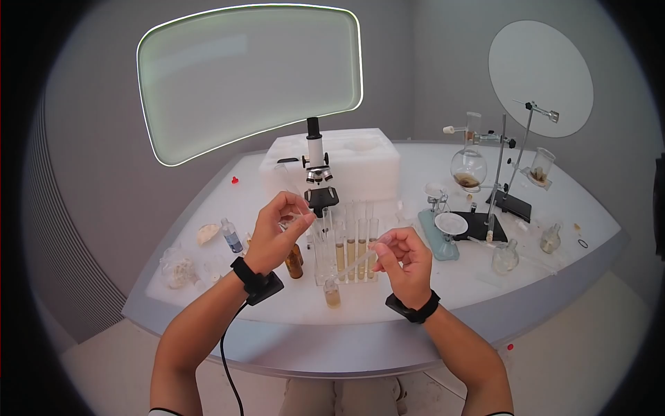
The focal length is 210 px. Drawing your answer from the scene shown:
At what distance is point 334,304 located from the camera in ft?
1.278

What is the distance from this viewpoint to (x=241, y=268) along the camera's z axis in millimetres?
270

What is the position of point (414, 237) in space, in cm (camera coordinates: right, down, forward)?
(9.4, 4.3, 28.5)

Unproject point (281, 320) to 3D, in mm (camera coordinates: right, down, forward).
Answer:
(-131, 227, 370)

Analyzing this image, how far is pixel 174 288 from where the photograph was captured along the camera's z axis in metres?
0.380

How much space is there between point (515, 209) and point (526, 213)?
1.97 inches

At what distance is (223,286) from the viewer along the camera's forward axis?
0.246 meters

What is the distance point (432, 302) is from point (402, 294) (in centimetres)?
5.7

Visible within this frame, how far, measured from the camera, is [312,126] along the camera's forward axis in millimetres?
461

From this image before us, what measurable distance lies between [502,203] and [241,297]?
2.737ft

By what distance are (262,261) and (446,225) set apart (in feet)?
1.288

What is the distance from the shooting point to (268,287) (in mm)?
304

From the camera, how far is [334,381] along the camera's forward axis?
0.469m

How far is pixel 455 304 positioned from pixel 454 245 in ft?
0.514

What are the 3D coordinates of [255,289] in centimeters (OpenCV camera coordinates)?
(-13.6, 12.3, 28.2)

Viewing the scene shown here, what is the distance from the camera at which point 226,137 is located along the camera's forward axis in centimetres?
123.7

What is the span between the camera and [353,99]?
1677 millimetres

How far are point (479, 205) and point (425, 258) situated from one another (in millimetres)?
524
